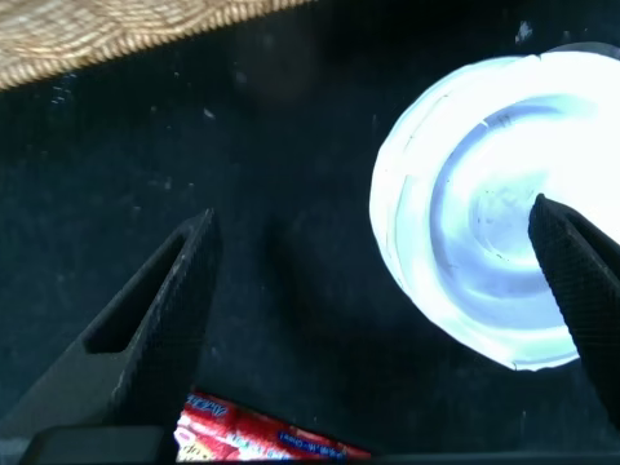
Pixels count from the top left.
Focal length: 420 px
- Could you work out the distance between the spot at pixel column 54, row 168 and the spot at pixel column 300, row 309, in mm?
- Close to 104 mm.
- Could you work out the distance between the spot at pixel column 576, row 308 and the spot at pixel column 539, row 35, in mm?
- Close to 103 mm.
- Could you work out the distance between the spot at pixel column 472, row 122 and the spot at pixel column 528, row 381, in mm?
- Close to 118 mm.
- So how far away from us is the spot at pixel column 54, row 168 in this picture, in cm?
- Its depth is about 15.8 cm.
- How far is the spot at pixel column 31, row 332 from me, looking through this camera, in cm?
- Estimated at 17.2 cm.
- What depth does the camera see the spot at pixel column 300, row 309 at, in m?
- 0.167 m from the camera.
